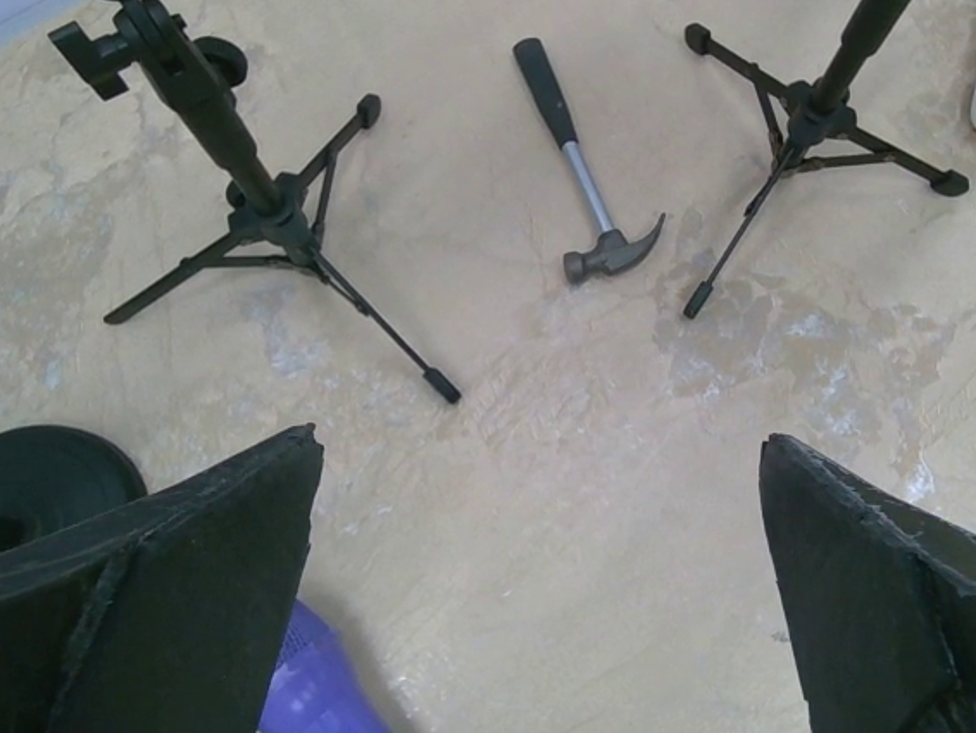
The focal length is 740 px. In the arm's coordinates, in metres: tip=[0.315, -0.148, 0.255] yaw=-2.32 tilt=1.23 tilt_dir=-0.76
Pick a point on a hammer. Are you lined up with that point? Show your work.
Hammer: pixel (616, 254)
Spot straight below the gripper: (546, 554)
Error right in the image ≈ 0.037 m
Error up in the image ≈ 0.159 m
Image right, in the arm's axes = (cos(yaw), sin(yaw)) = (cos(-2.32), sin(-2.32)) = (-0.681, -0.732)
Image up, in the arm's axes = (-sin(yaw), cos(yaw)) = (0.732, -0.681)
Move = error right × image right + error up × image up = 0.037 × (-0.681, -0.732) + 0.159 × (0.732, -0.681) = (0.091, -0.135) m
Target = tip + move = (0.315, -0.148) + (0.091, -0.135) = (0.406, -0.283) m
Distance to move = √(0.091² + (-0.135)²) = 0.163 m
Lined up (within 0.02 m)? 0.163 ≥ 0.02, so no
